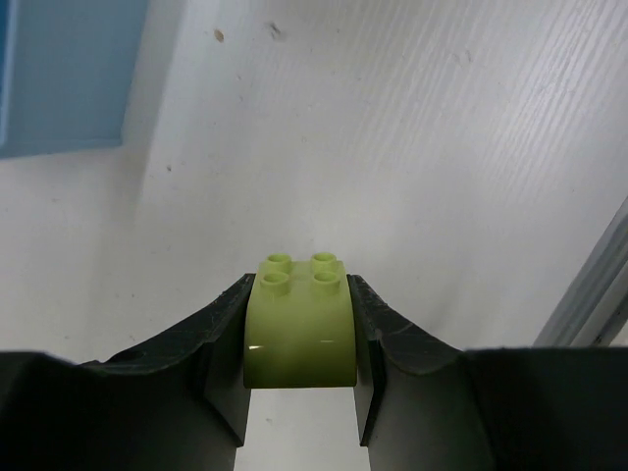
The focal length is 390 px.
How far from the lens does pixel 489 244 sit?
19.1 cm

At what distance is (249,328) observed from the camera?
0.11 m

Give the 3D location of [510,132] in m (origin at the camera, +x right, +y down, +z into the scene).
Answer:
(0.089, -0.050, 0.175)

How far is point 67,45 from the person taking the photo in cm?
14.6

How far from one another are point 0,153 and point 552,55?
8.74 inches

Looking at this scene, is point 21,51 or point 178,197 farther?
point 178,197

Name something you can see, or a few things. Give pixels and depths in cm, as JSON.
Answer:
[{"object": "rounded lime-green lego", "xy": [299, 339], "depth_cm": 10.5}]

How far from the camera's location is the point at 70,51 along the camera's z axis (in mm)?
148

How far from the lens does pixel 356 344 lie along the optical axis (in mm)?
105

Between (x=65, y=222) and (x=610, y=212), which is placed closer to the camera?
(x=610, y=212)

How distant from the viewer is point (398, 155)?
0.607 ft

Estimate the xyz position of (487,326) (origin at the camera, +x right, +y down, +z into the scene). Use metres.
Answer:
(0.091, 0.045, 0.204)

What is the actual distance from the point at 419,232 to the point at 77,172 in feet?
0.61

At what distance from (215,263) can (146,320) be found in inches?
2.40

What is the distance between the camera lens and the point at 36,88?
14.0 centimetres

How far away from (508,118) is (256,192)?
0.411 ft

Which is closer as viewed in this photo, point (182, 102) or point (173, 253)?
point (182, 102)

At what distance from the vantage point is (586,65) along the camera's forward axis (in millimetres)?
164
